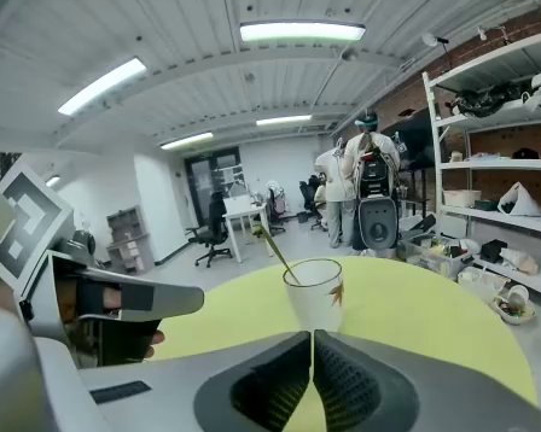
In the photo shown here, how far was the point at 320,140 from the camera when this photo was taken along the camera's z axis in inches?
236.50

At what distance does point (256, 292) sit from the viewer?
1.367 feet

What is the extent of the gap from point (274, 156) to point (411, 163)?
4.513 meters

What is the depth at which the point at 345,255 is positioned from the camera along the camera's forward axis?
8.011ft

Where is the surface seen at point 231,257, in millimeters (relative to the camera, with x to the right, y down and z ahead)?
(-798, 817, 3644)

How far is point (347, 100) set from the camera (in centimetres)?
438.8

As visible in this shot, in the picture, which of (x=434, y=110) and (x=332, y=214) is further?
(x=332, y=214)

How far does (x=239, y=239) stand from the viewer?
15.943ft

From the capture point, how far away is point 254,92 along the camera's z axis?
3722 millimetres

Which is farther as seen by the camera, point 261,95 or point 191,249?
point 191,249

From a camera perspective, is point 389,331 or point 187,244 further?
point 187,244

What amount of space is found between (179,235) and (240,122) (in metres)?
3.701

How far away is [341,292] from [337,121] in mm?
6403

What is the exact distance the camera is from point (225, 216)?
116.91 inches

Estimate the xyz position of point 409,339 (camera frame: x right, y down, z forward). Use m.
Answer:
(0.194, 0.176, 0.176)

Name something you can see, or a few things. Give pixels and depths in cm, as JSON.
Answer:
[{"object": "cup", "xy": [314, 293], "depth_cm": 20.9}]

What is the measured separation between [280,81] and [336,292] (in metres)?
4.260

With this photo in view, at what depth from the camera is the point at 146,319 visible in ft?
0.416
